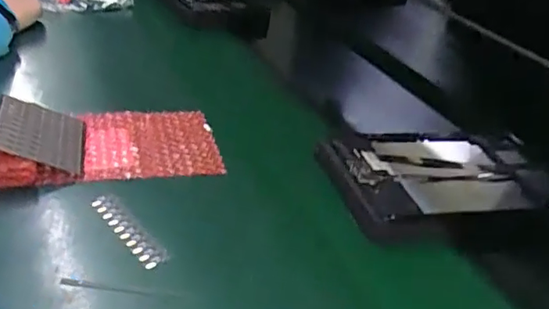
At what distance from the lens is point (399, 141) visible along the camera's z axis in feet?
2.110

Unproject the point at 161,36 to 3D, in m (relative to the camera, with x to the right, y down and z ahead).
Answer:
(-0.181, -0.189, 0.887)

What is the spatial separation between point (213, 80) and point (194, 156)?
0.277 m

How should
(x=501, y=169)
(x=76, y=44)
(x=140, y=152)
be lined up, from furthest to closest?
(x=76, y=44) > (x=501, y=169) > (x=140, y=152)

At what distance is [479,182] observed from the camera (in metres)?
0.586

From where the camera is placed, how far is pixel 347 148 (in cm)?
60.2

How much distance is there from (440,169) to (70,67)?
2.052ft

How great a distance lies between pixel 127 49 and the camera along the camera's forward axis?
0.868 metres

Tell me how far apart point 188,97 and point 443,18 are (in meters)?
0.694

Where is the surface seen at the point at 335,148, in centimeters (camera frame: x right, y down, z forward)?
(6.4, -0.7, 59.3)

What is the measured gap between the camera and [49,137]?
0.555m

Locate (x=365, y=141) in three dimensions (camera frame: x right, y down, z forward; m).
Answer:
(0.100, -0.014, 0.622)

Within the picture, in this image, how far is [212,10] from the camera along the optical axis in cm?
91.2

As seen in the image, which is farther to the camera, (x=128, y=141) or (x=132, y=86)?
(x=132, y=86)

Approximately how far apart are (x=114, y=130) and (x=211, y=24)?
0.374 meters

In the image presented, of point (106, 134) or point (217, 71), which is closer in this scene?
point (106, 134)

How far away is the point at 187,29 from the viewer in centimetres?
90.9

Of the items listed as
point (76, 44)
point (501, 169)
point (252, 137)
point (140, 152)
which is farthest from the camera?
point (76, 44)

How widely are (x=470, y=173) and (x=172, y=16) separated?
58.2 cm

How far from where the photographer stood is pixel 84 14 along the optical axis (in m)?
0.885

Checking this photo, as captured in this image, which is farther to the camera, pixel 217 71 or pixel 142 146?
pixel 217 71

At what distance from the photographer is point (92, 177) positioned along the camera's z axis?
0.528 metres

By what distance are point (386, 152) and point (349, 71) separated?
41.3 centimetres
